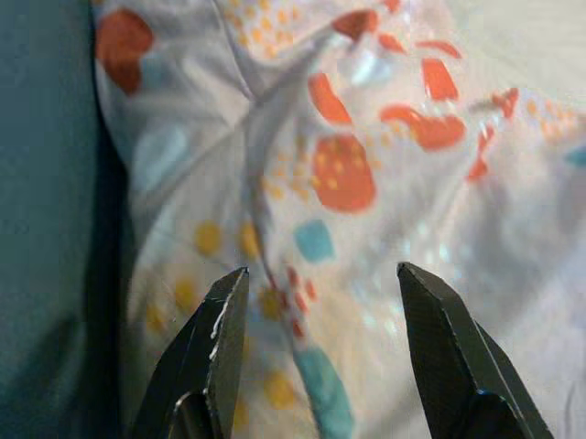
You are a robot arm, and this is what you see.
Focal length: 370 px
From the lens, pixel [165, 365] is about 0.073 meters away.
Seen from the camera, pixel [474, 136] lies at a depth of 0.237 meters.
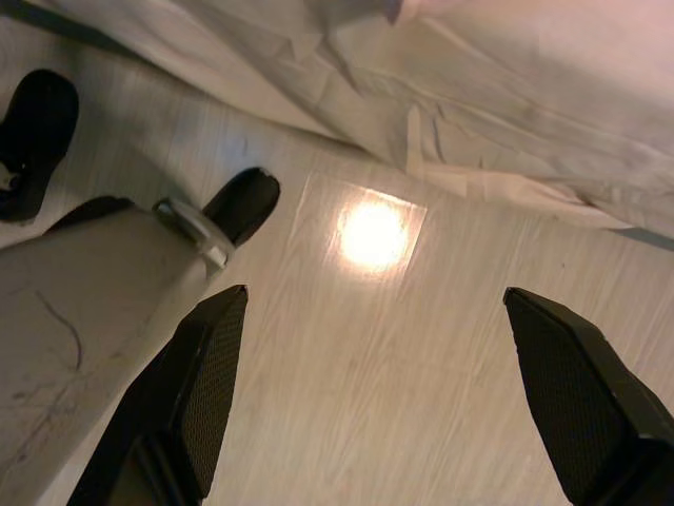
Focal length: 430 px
From the lens, pixel [91, 133] is about 0.561 meters away.
Seen from the camera, pixel [216, 41] lies at a depth of 0.261 meters.
